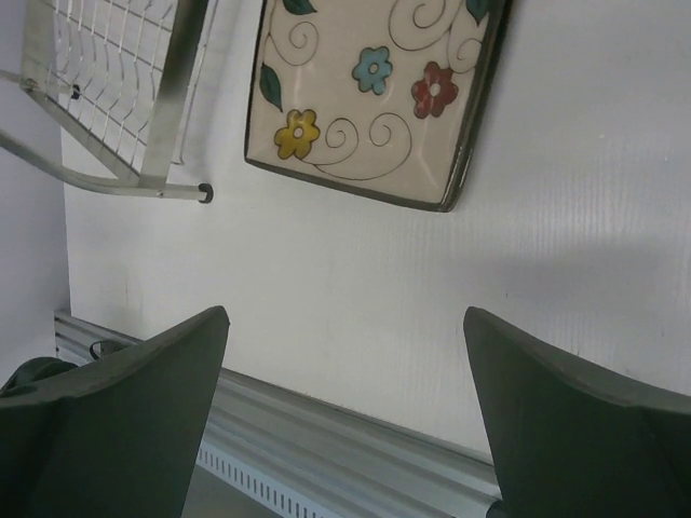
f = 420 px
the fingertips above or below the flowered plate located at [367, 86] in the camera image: below
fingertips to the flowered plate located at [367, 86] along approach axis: 22.6 centimetres
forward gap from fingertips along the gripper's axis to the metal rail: 3.6 centimetres
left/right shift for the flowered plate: 1.7 centimetres to the right
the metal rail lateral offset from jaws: 1.0 centimetres to the right
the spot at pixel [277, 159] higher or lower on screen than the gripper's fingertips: higher
